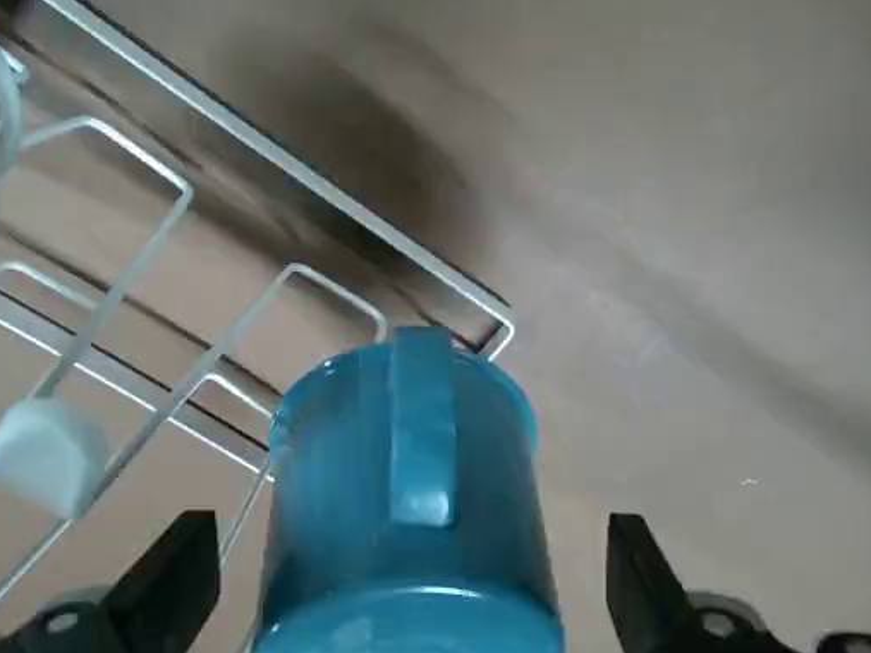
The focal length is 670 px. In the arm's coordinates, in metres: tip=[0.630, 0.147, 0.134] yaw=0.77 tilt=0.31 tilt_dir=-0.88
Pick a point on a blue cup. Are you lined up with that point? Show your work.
Blue cup: pixel (408, 590)
Spot straight below the gripper: (416, 524)
Gap right in the image ≈ 0.002 m
Gap up in the image ≈ 0.013 m (as if seen from straight overhead; perspective puts the point's pixel below the landing spot)
Image right, in the arm's axes = (cos(yaw), sin(yaw)) = (cos(0.77), sin(0.77)) = (0.718, 0.696)
Image up, in the arm's axes = (-sin(yaw), cos(yaw)) = (-0.696, 0.718)
Move = gap right × image right + gap up × image up = 0.002 × (0.718, 0.696) + 0.013 × (-0.696, 0.718) = (-0.008, 0.011) m
New position = tip + move = (0.630, 0.147) + (-0.008, 0.011) = (0.622, 0.158) m
Distance to move = √((-0.008)² + 0.011²) = 0.014 m
Lined up (within 0.02 m)? 0.014 < 0.02, so yes
